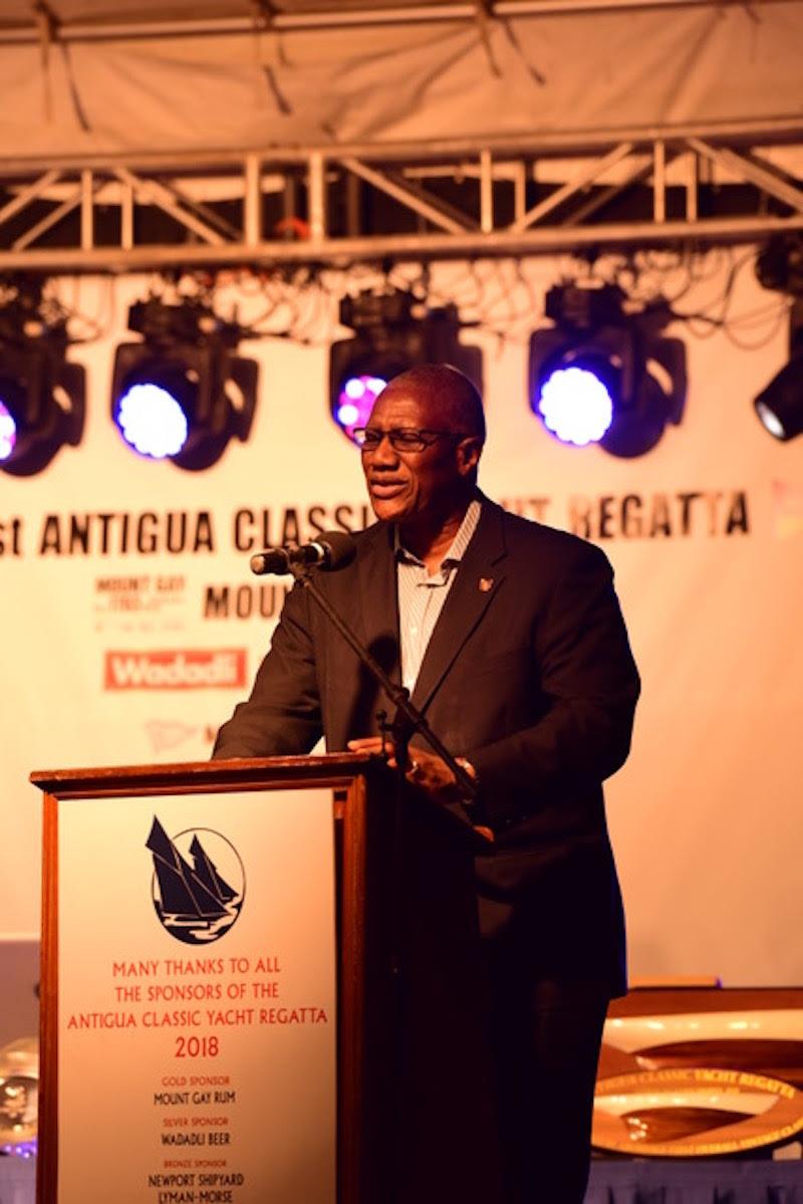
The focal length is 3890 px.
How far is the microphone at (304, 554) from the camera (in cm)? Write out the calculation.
Edge pixels: (250, 564), (356, 547)
Actual size across the view: about 20.6 cm
Size in pixels = sqrt((356 - 250)^2 + (564 - 547)^2) = 107 px
Distance = focal length * actual size / size in pixels = 3890 * 20.6 / 107 = 748.9 cm
